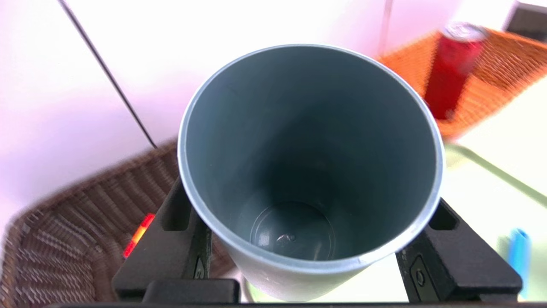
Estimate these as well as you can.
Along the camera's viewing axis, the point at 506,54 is 48.2 cm out.
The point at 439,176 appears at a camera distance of 6.9 cm.
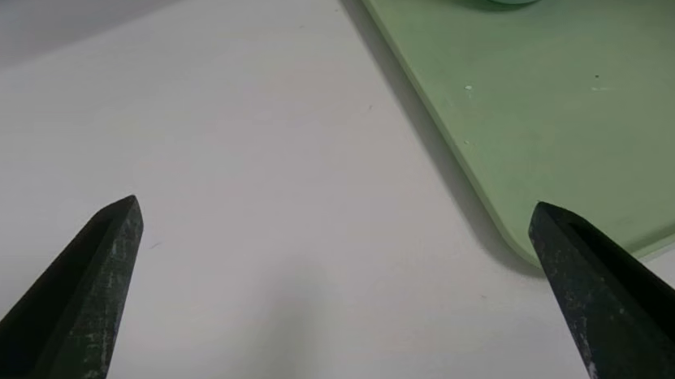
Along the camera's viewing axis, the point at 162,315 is 22.1 cm out.
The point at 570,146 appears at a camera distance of 25.6 cm.
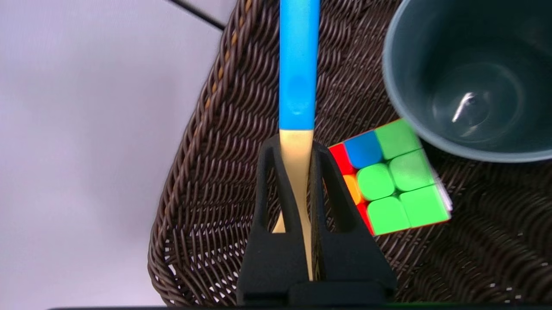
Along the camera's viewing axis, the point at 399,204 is 14.1 cm out.
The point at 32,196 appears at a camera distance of 13.7 cm.
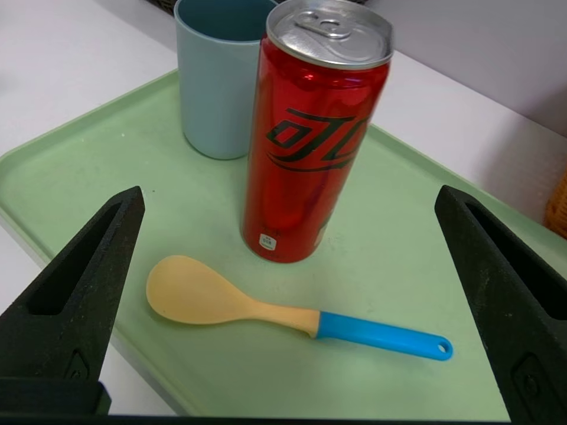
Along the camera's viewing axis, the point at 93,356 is 7.8 cm out.
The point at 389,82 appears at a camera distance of 42.4 cm.
